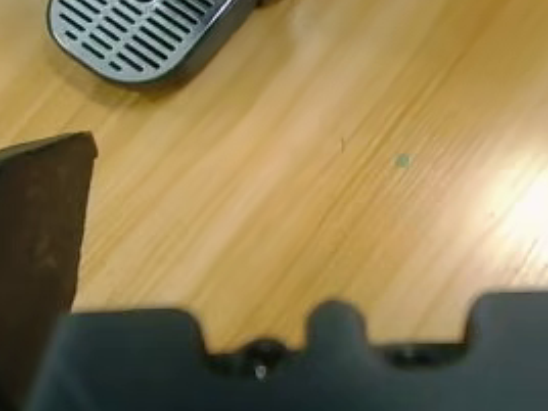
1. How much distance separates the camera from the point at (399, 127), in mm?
305 mm
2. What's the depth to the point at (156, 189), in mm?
318 mm
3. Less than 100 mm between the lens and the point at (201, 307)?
No
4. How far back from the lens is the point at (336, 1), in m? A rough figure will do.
0.33 m
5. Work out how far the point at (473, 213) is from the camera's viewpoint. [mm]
289 mm
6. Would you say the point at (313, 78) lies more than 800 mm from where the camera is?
No
